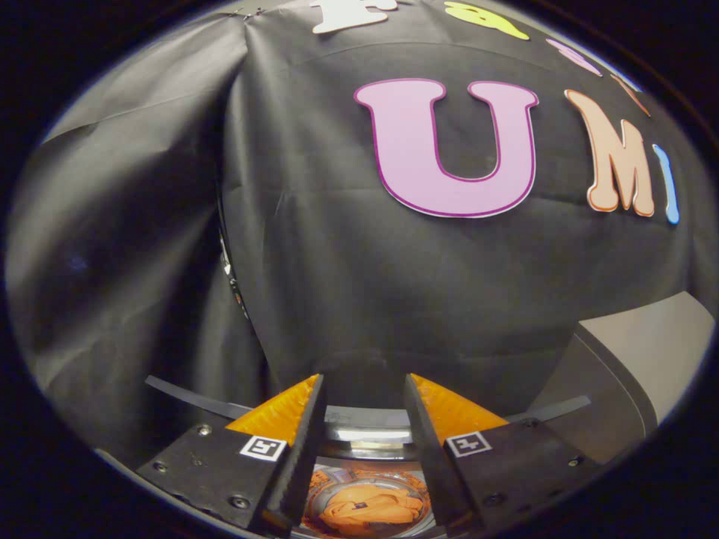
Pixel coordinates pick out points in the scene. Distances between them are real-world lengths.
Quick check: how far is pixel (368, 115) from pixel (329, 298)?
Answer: 27 cm
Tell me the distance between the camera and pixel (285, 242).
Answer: 30 cm
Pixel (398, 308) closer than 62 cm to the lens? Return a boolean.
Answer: true
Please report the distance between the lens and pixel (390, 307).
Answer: 31 cm
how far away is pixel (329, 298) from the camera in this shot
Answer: 32 cm
